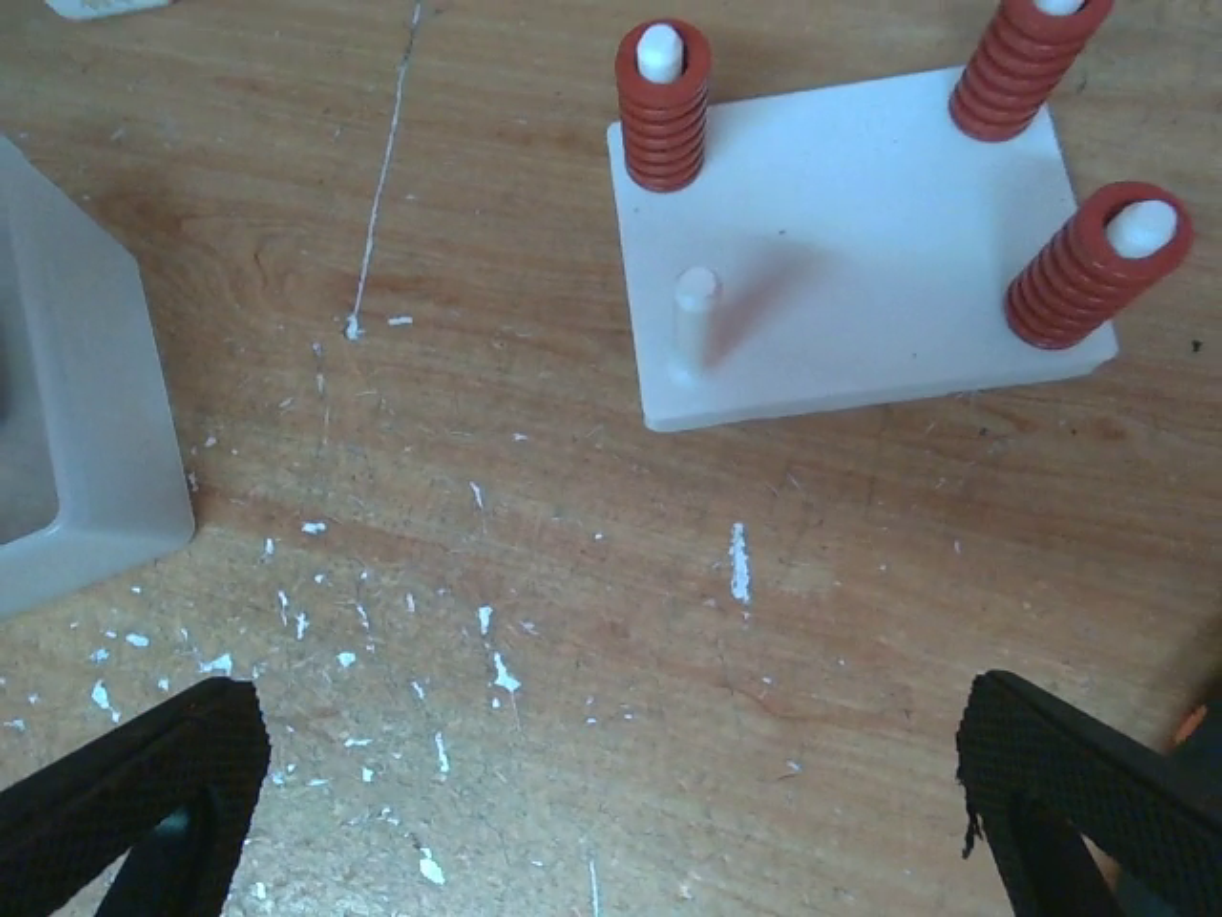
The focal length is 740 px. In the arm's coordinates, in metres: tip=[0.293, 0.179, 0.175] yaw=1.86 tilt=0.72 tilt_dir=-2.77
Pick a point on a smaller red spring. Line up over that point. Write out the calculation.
Smaller red spring: at (659, 113)
Going straight down, the gripper lands at: (654, 670)
Offset right in the picture ≈ 0.007 m
Offset up in the picture ≈ 0.169 m
Picture right, in the arm's axes = (cos(yaw), sin(yaw)) = (cos(1.86), sin(1.86)) = (-0.285, 0.958)
Picture up, in the arm's axes = (-sin(yaw), cos(yaw)) = (-0.958, -0.285)
Move = offset right × picture right + offset up × picture up = 0.007 × (-0.285, 0.958) + 0.169 × (-0.958, -0.285) = (-0.164, -0.041) m
Target = tip + move = (0.293, 0.179) + (-0.164, -0.041) = (0.129, 0.138) m
Length of the move = √((-0.164)² + (-0.041)²) = 0.169 m
Lined up already (within 0.02 m)? 0.169 ≥ 0.02, so no
